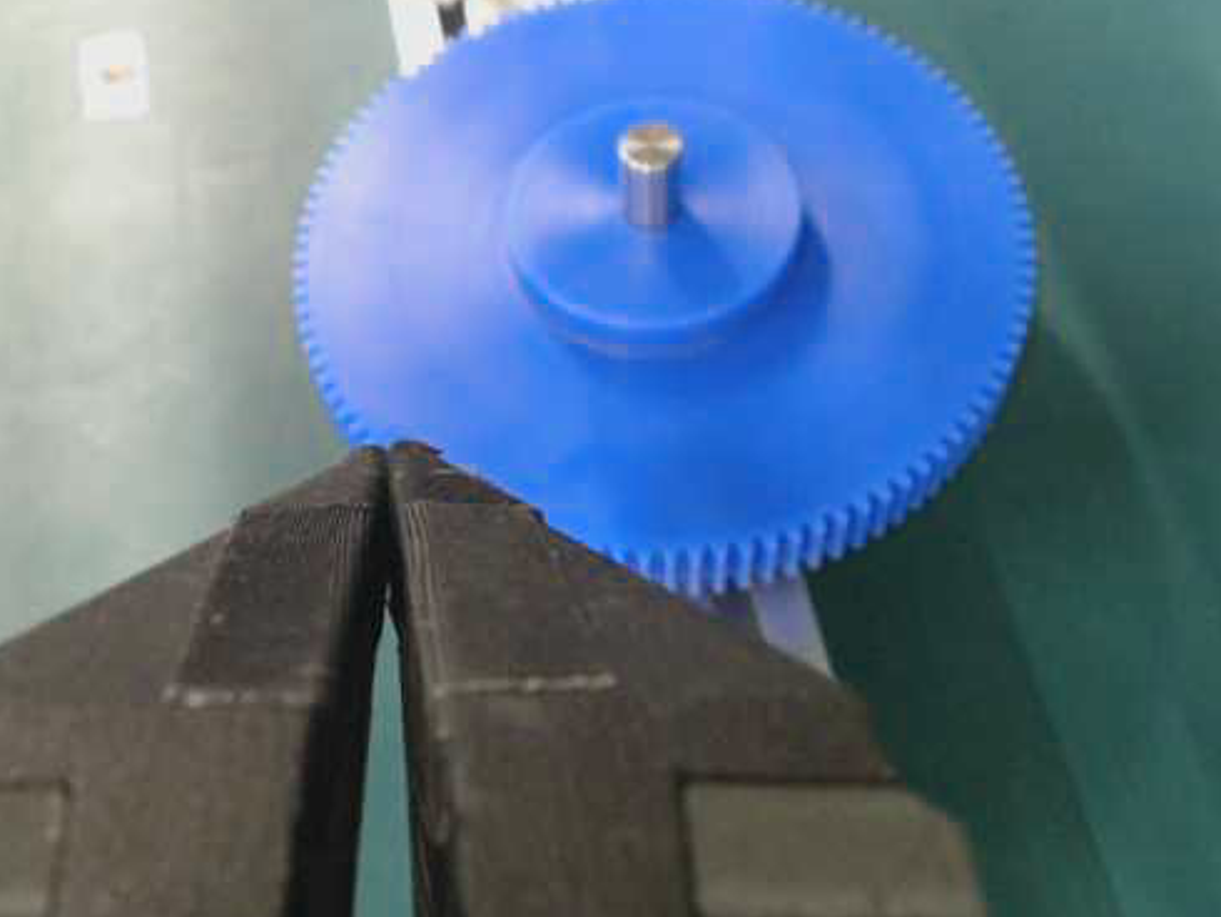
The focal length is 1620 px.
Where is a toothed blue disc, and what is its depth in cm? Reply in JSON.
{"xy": [723, 397], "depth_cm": 29.5}
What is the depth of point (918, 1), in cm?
41.6
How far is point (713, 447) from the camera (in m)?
0.291
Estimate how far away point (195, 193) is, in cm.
41.6
